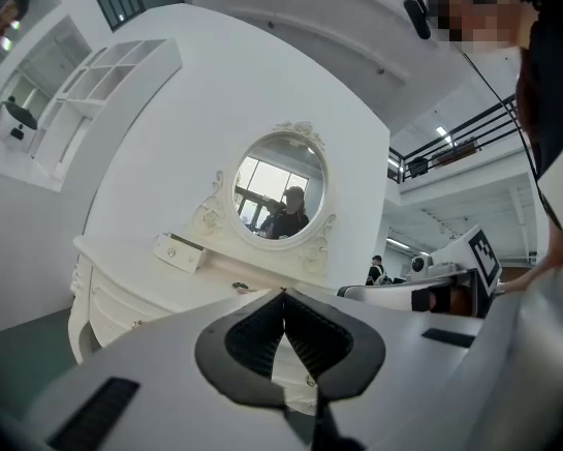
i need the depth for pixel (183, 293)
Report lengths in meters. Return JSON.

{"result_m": 0.329}

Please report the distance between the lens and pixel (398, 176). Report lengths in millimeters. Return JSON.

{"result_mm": 2827}

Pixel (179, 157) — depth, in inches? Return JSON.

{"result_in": 27.4}

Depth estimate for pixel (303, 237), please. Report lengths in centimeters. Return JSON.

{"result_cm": 73.7}

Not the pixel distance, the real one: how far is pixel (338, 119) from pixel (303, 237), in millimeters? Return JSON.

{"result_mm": 787}

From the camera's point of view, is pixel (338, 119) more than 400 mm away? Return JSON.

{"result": true}

